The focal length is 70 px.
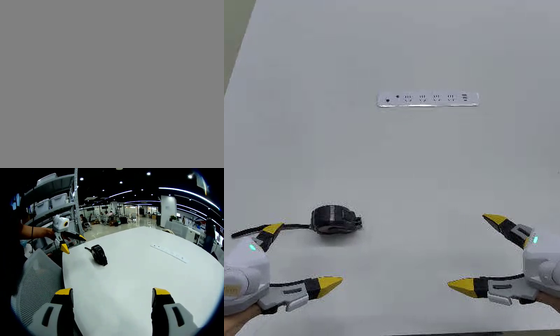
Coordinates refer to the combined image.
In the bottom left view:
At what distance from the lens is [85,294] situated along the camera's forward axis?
0.740 ft

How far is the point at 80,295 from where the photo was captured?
0.219m

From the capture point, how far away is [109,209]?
18.153 ft

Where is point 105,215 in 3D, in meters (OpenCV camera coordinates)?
(-0.504, -2.672, 4.517)

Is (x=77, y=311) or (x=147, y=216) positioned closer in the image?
(x=77, y=311)

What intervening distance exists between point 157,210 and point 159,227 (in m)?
2.209

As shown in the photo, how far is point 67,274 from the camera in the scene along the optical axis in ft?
1.033

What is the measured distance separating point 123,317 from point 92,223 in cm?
604.2

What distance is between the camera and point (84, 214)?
5.125 meters

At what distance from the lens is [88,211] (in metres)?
5.202

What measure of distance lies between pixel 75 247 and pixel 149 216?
6.705 m

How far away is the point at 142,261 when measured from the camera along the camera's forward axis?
355 mm

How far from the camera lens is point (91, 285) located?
0.262 meters

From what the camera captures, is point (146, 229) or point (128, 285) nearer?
point (128, 285)

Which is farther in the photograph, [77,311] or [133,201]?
[133,201]

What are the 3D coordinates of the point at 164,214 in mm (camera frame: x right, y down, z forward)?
(3525, -2762, 3647)

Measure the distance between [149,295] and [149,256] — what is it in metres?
0.238
